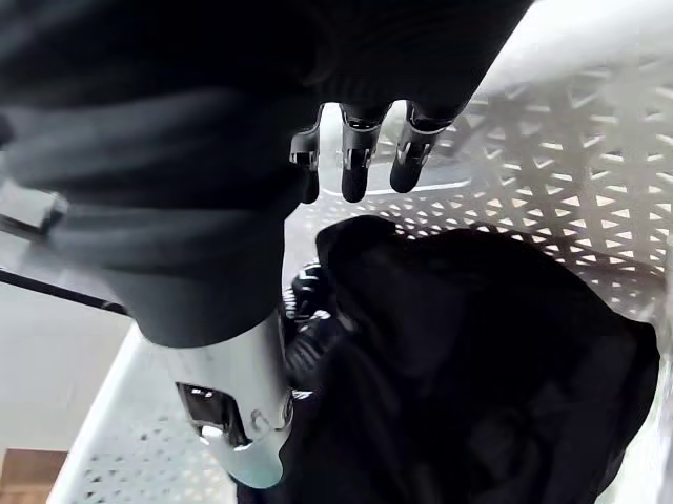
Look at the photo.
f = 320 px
Prompt: What's the depth of the surface at (648, 480) in this frame in inches? Round it.
Response: That's 5 inches.

Prompt: How far into the scene is the surface at (430, 212), counting from the camera in inches? Round it.
Response: The surface at (430, 212) sits about 10 inches away.

Prompt: in the picture how much farther away the surface at (603, 422) is than the surface at (399, 62)
Report lengths in inches. Round it.
Response: Estimated 3 inches.

Prompt: which one is more distant the surface at (453, 225) or the surface at (564, 83)
Response: the surface at (453, 225)

Prompt: Say how far the surface at (648, 480) is from the surface at (399, 62). Report lengths in inches. Round it.
Response: About 8 inches.

Prompt: I want to know how far the surface at (456, 79) is from the camera. Report lengths in inches. Round it.
Response: Looks like 3 inches.

